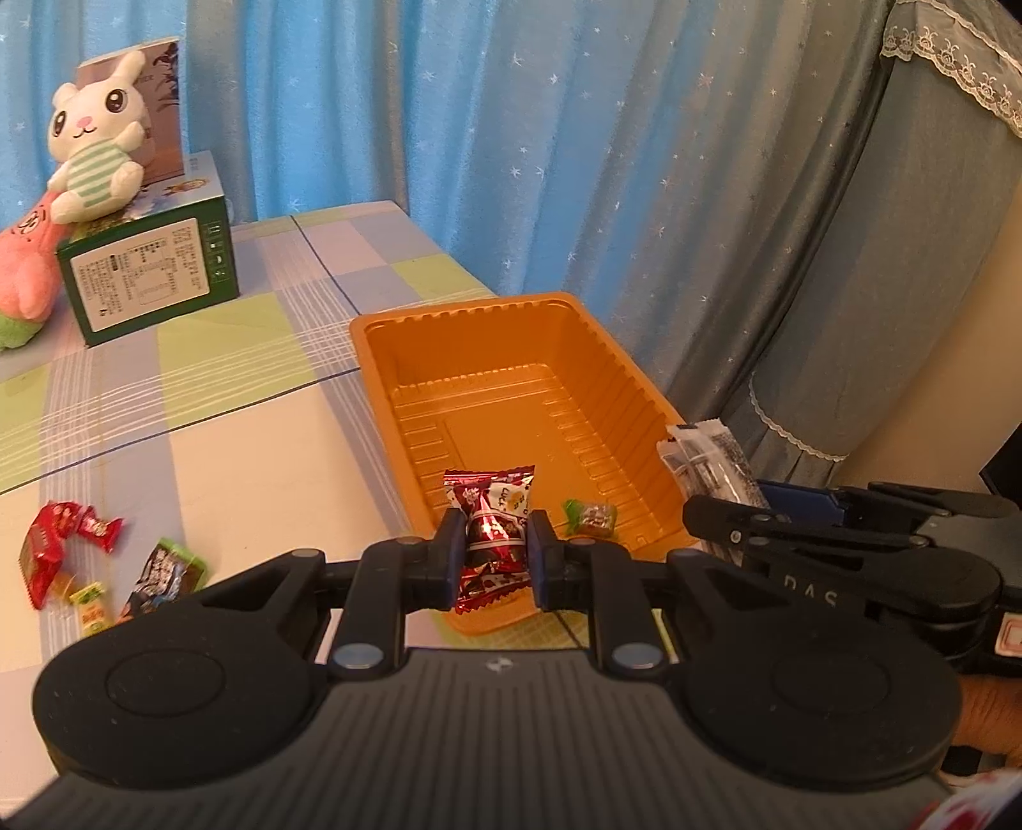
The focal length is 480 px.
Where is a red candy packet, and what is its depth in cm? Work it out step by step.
Pixel: (495, 500)
Opposite edges: (489, 471), (496, 599)
Size in pixels = √((496 − 489)² + (599 − 471)²) = 128 px
Real size ≈ 4.3 cm
Depth = focal length × real size ÷ size in pixels = 480 × 4.3 ÷ 128 = 16.1 cm
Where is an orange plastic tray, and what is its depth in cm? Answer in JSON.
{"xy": [480, 384], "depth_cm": 43.6}
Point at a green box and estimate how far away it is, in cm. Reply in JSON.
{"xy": [158, 260], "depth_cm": 39.1}
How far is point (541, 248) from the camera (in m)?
0.95
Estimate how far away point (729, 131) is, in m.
0.79
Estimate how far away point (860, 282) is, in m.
0.78
